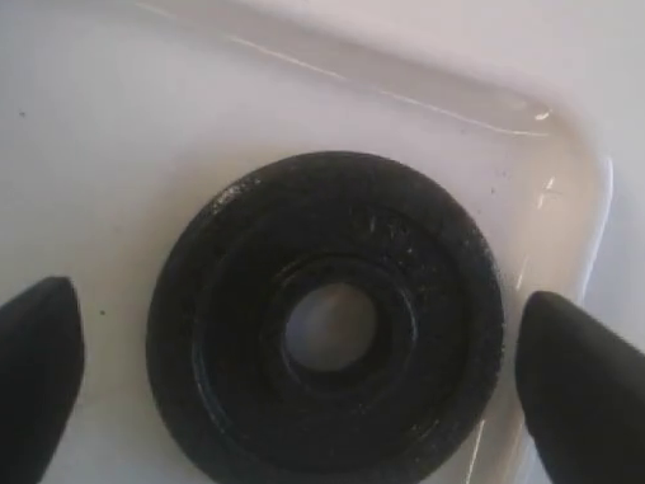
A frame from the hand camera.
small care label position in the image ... Not in view.
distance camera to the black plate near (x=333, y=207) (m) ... 0.16
